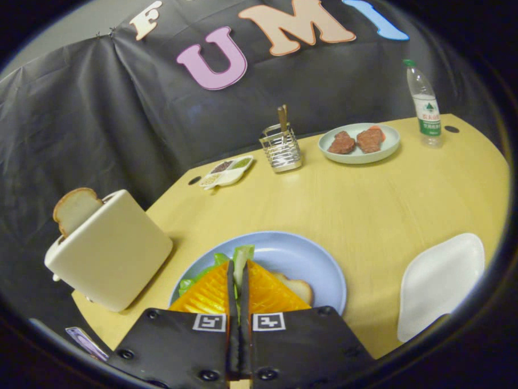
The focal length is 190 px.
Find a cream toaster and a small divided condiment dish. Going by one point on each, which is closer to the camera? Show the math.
Cream toaster: pixel (114, 253), depth: about 23.0 cm
Small divided condiment dish: pixel (226, 173), depth: about 54.9 cm
Compare the depths: 23.0 < 54.9
Closer to the camera: cream toaster
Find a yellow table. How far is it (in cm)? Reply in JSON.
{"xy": [373, 200], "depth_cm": 23.0}
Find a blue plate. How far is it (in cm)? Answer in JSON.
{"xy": [311, 259], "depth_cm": 18.6}
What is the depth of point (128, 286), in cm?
23.1
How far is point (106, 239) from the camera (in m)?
0.224
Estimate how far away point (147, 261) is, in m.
0.277
